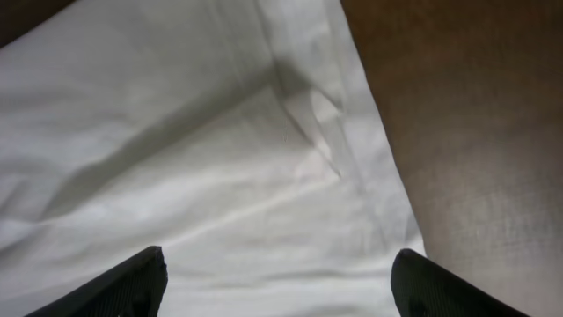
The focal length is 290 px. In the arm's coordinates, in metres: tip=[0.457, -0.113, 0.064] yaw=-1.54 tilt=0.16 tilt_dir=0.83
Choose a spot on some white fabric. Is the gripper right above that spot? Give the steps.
White fabric: at (161, 154)
Going straight down, the gripper lands at: (293, 180)
Offset right in the picture: about -0.078 m
Offset up in the picture: about 0.011 m
Picture right, in the arm's axes = (cos(yaw), sin(yaw)) = (cos(-1.54), sin(-1.54)) = (0.031, -1.000)
Picture up, in the arm's axes = (-sin(yaw), cos(yaw)) = (1.000, 0.031)
Move = offset right * picture right + offset up * picture up = -0.078 * (0.031, -1.000) + 0.011 * (1.000, 0.031) = (0.009, 0.078) m
Goal = tip + move = (0.457, -0.113) + (0.009, 0.078) = (0.466, -0.035) m
Distance to move = sqrt(0.009^2 + 0.078^2) = 0.079 m
Lined up (within 0.02 m)? 0.079 >= 0.02, so no
